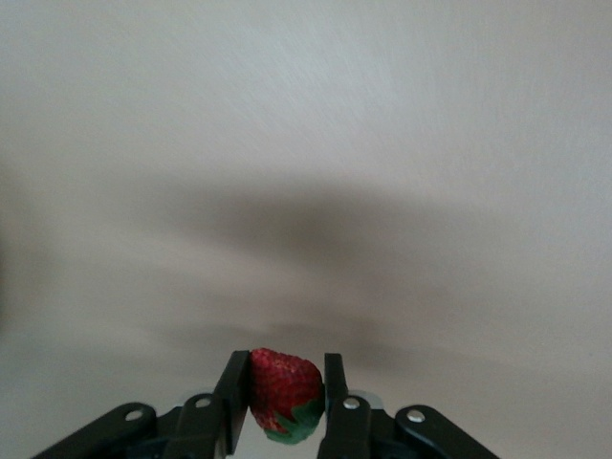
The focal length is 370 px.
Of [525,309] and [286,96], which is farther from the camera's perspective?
[525,309]

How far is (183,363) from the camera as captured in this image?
20.5cm

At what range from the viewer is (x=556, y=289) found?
0.624 feet

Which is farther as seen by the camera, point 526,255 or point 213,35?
point 526,255

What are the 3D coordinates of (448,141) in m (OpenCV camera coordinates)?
(0.066, -0.044, 0.174)

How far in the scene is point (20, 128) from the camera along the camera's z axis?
0.177 meters

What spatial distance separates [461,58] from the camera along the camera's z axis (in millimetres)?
165

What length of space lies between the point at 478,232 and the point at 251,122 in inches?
4.84

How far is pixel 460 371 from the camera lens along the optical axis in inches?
7.97

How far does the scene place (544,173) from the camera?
0.176 m

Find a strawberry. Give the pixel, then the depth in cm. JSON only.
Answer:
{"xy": [286, 395], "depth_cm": 13.8}

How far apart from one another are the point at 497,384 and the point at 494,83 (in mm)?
158

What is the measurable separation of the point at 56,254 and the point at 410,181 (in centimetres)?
18.5

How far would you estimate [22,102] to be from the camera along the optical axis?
17.4 centimetres

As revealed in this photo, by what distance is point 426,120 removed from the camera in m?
0.172

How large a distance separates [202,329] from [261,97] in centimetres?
12.4

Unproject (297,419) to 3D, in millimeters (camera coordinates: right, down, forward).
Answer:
(-4, 69, 137)

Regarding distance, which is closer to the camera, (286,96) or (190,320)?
(286,96)
